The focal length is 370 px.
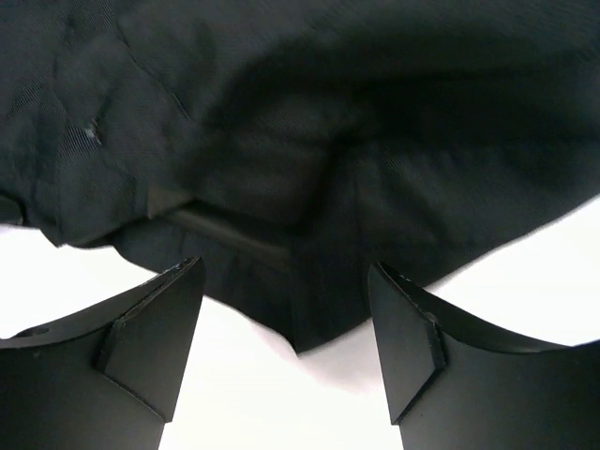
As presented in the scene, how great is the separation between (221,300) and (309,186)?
0.278 feet

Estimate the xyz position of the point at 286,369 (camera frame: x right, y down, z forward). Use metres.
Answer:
(-0.008, 0.078, 0.205)

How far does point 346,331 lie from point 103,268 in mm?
157

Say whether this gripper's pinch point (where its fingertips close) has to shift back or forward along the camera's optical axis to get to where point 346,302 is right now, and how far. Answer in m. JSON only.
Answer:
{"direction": "forward", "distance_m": 0.030}

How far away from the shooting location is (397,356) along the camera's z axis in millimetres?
109

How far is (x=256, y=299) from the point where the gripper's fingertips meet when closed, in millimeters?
56

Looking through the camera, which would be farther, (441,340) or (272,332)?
(272,332)

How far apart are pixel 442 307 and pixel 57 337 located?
88 millimetres

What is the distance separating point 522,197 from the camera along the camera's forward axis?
5.92 inches

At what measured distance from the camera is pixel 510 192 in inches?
5.95

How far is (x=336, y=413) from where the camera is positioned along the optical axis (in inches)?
7.93

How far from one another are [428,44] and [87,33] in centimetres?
17.6

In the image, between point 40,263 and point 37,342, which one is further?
point 40,263

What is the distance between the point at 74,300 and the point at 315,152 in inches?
7.70

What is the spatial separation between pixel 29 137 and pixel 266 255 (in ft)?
0.551

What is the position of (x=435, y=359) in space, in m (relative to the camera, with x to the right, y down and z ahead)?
(0.029, 0.028, 0.078)

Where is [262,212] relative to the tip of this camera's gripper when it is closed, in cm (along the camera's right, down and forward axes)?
(-1.1, -2.5, 2.4)

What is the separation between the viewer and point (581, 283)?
6.12 inches

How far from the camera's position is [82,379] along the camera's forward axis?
69 mm

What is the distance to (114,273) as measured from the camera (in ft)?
0.748

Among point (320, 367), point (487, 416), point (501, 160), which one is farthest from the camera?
point (320, 367)

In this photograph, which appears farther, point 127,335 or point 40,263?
point 40,263

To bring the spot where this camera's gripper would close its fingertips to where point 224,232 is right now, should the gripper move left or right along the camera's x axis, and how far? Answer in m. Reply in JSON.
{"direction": "left", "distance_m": 0.033}

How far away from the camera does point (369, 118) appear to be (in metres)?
0.156

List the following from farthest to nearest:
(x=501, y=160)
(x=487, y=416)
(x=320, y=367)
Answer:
(x=320, y=367) > (x=501, y=160) > (x=487, y=416)

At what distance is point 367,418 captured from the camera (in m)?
0.197

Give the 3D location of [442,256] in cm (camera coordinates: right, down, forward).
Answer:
(6.3, 1.1, 16.3)
